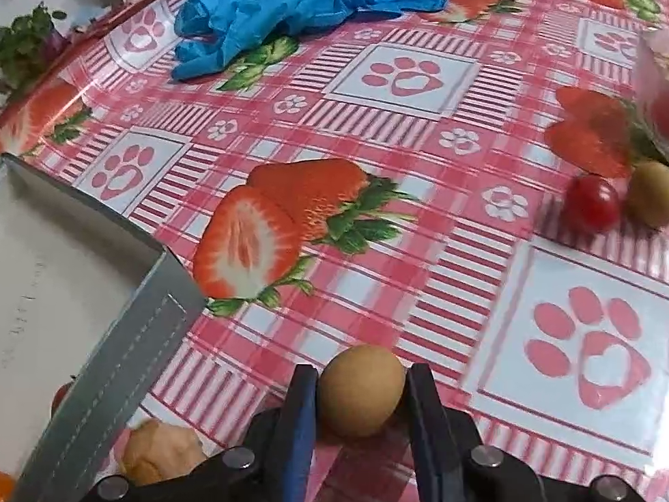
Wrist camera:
<question>the spot where the small brown round fruit located at <362, 391> is: what camera-relative move (left/right, up/down, forward/back) gets the loose cherry tomato located at <594, 203> there? Report lengths in cm.</question>
<answer>8.8 centimetres left, 5.8 centimetres down, 2.9 centimetres back</answer>
<question>For the small brown round fruit located at <362, 391> to end up at the greenish-brown fruit located at <655, 192>, does it shift right or left?</question>
<answer>Right</answer>
<question>Is the width of the small brown round fruit located at <362, 391> under 1.1 centimetres?</question>
<answer>No</answer>
<question>What vertical direction in the picture is the small brown round fruit located at <362, 391> from the greenish-brown fruit located at <655, 192>, up or down?</question>
<answer>Down</answer>
